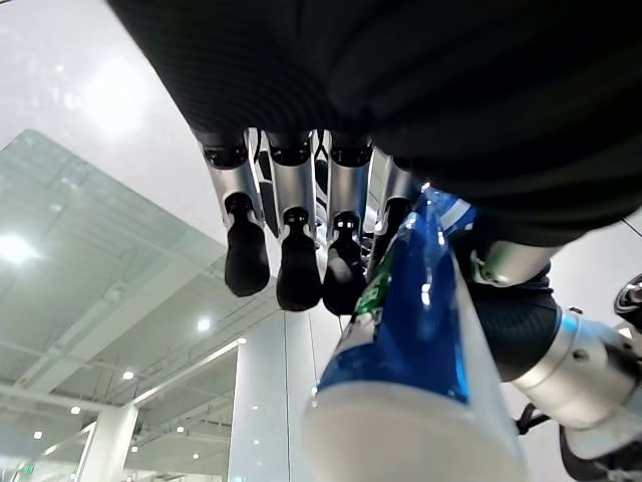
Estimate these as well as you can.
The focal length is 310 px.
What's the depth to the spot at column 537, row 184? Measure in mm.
Roughly 63 mm

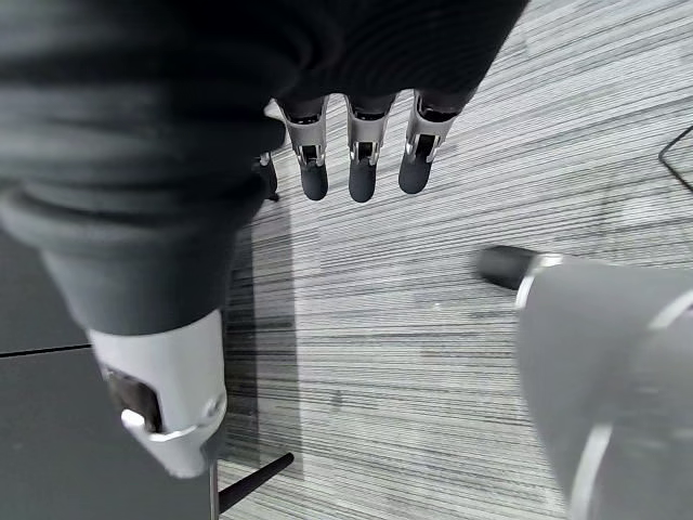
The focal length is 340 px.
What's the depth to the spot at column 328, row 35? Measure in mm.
Roughly 67 mm

